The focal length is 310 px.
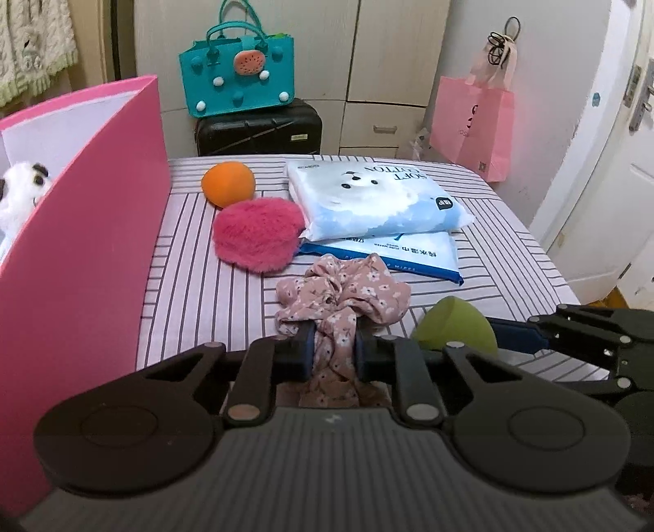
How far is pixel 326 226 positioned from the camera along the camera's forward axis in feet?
0.663

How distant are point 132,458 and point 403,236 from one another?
22.5 cm

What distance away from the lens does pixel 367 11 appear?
773mm

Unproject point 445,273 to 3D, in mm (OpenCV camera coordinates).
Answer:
(86, 15, 219)

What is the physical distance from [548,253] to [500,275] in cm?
75.3

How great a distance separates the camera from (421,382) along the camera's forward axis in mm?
73

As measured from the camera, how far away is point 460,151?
84.5 centimetres

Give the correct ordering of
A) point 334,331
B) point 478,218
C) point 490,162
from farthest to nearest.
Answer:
point 490,162 > point 478,218 > point 334,331

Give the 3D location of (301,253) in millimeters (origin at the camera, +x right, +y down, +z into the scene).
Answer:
(-21, 0, 223)

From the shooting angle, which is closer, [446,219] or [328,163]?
[446,219]

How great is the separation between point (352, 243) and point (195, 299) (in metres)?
0.116

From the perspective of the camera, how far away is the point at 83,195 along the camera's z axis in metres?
0.099

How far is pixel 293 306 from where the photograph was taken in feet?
0.487

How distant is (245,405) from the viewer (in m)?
0.063

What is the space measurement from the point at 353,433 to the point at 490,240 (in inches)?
10.63

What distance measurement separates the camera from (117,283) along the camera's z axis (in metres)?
0.134

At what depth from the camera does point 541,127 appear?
597 millimetres

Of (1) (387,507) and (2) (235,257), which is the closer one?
(1) (387,507)

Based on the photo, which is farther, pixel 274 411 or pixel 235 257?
pixel 235 257

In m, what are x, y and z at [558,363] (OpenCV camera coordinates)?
(0.174, 0.084, 0.174)

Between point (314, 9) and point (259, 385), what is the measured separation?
103.4 cm

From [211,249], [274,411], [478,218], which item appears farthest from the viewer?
[478,218]

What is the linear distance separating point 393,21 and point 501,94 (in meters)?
0.479
